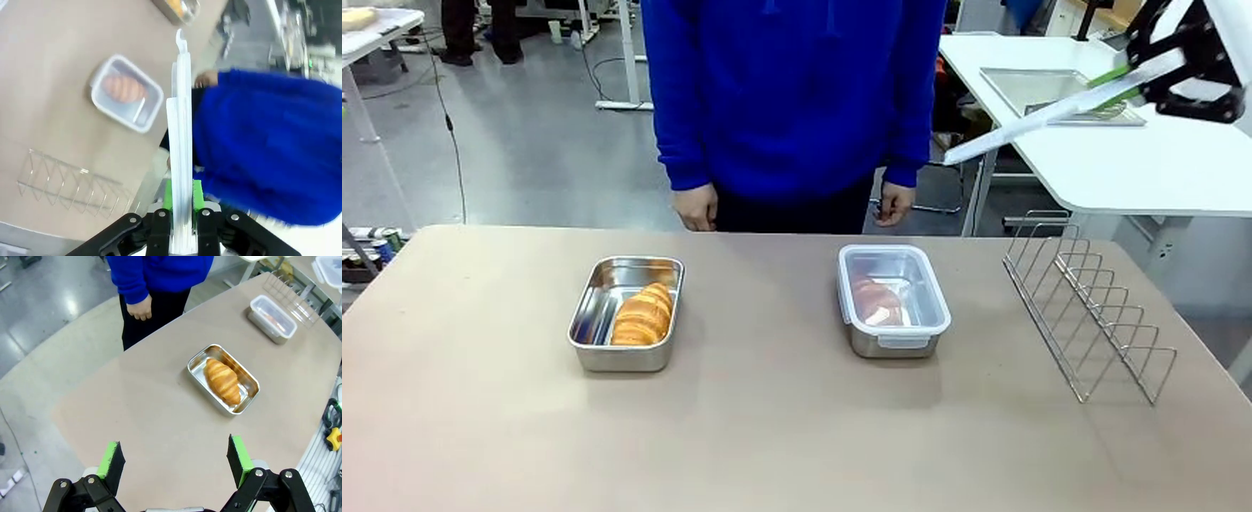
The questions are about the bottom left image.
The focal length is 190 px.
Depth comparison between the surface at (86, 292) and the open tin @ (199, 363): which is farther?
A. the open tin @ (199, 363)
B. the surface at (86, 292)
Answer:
B.
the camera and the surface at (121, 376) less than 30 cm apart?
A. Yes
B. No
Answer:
B.
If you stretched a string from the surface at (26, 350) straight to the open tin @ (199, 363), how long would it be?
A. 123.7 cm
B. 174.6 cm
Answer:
B.
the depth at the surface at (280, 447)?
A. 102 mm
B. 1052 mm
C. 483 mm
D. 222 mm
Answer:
C.
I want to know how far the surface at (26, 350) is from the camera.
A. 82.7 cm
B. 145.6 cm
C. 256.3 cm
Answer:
B.
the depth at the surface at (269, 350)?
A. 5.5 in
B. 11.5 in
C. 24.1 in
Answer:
C.
